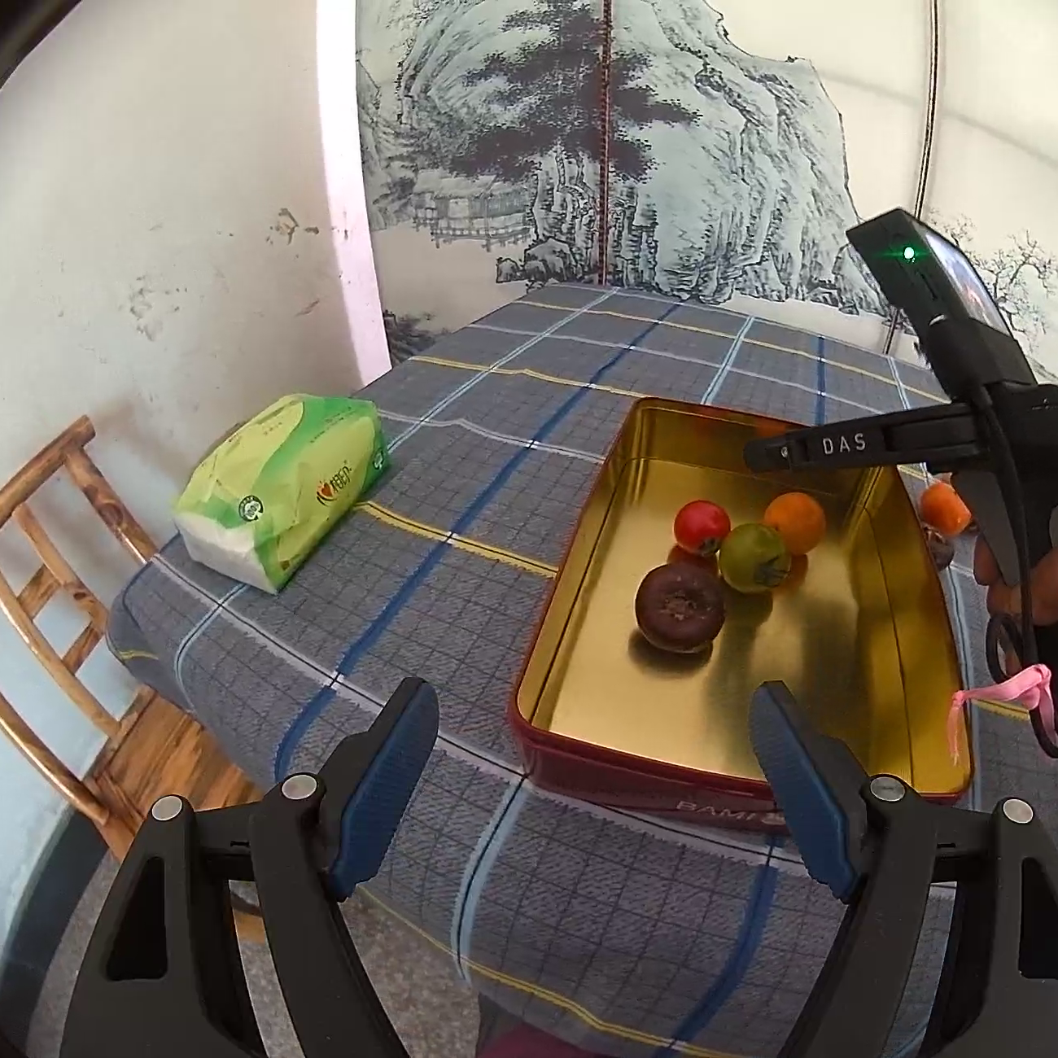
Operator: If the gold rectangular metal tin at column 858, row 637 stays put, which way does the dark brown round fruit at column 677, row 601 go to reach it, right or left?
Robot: Right
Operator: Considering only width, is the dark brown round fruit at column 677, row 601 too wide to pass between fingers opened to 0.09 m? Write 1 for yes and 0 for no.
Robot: 0
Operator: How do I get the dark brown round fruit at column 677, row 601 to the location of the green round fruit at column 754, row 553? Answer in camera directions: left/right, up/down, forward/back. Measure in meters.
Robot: Right by 0.042 m, up by 0.021 m, forward by 0.018 m
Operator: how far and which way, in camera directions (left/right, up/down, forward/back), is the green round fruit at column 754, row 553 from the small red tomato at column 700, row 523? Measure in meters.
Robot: Right by 0.023 m, down by 0.016 m, back by 0.022 m
